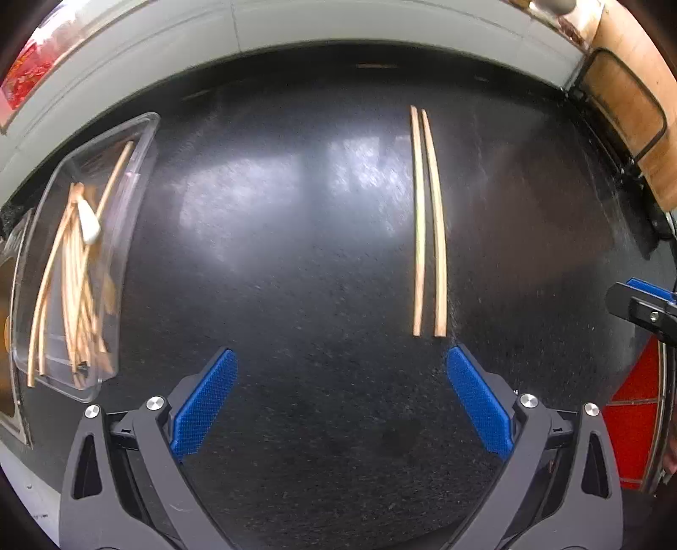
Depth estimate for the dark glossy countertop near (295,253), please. approximately 18.9cm
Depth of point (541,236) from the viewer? approximately 21.4cm
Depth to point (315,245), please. approximately 19.2cm
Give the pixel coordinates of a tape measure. There isn't a tape measure in this view.
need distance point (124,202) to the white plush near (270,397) I can't find the white plush in this picture.
